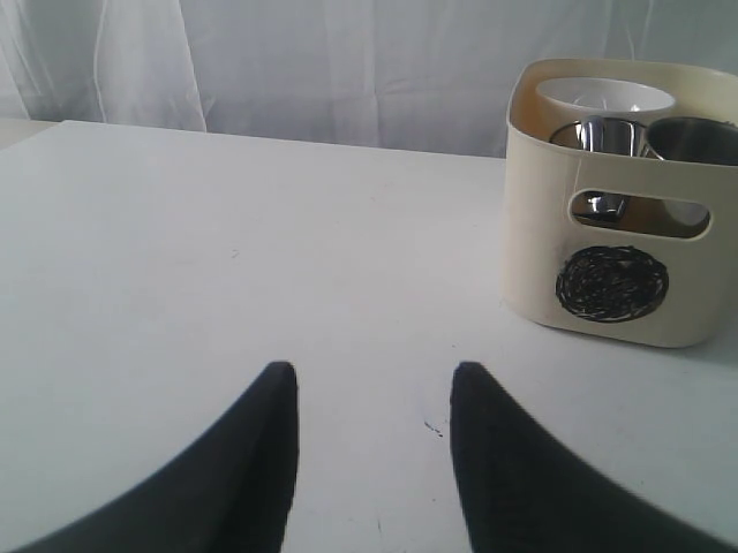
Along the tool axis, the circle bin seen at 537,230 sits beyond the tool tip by 301mm.
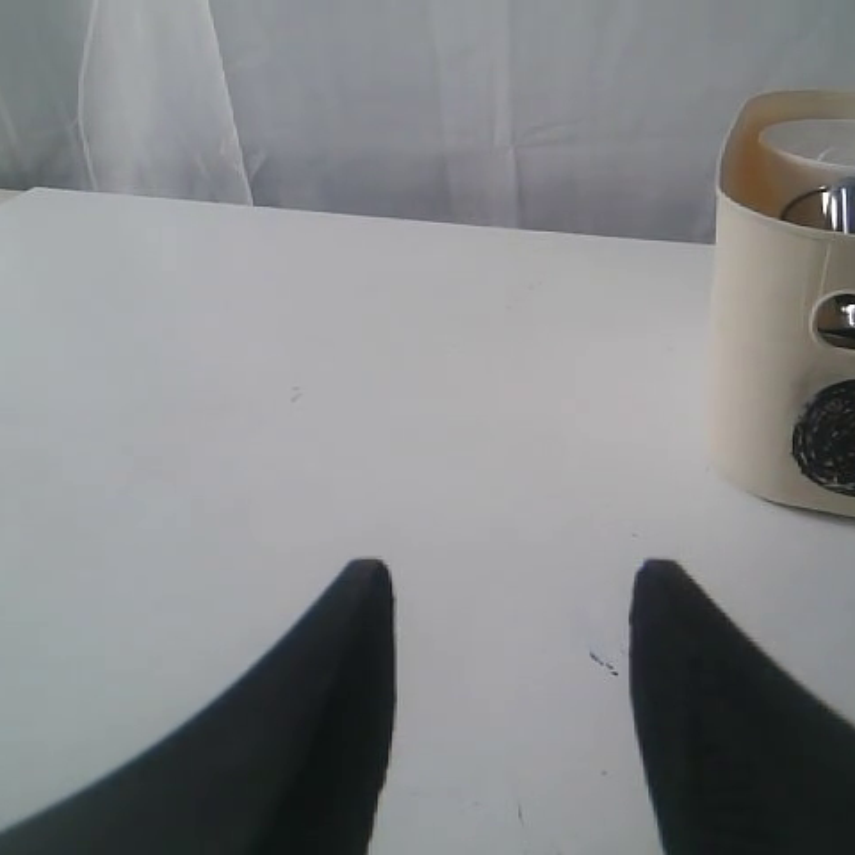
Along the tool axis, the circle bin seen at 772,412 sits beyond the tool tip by 263mm.
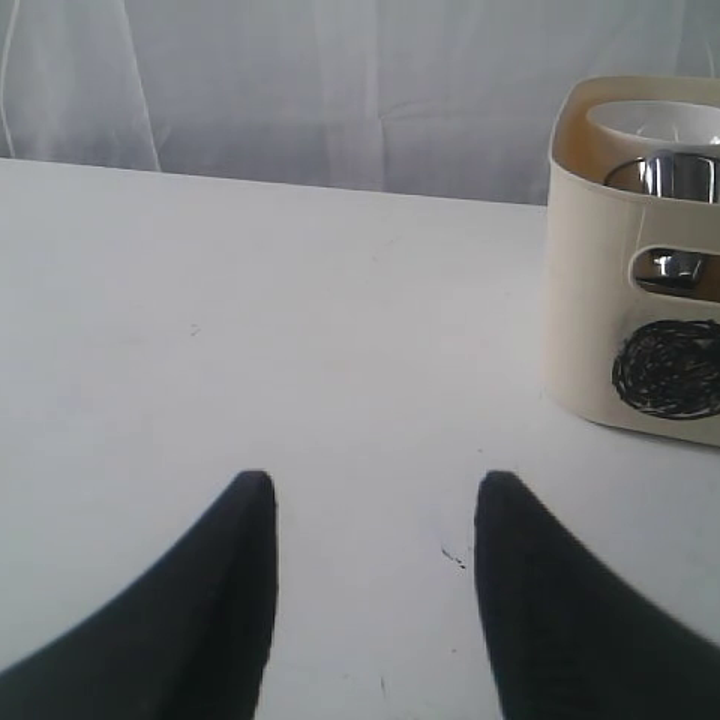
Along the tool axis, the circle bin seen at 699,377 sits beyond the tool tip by 274mm.
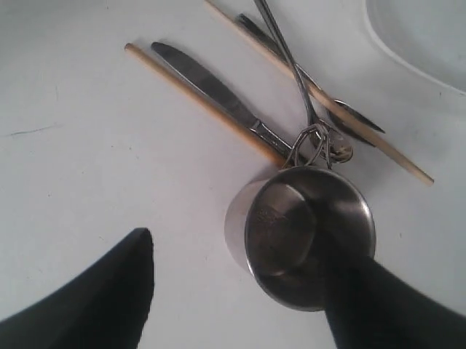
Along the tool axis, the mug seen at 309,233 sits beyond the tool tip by 146mm.
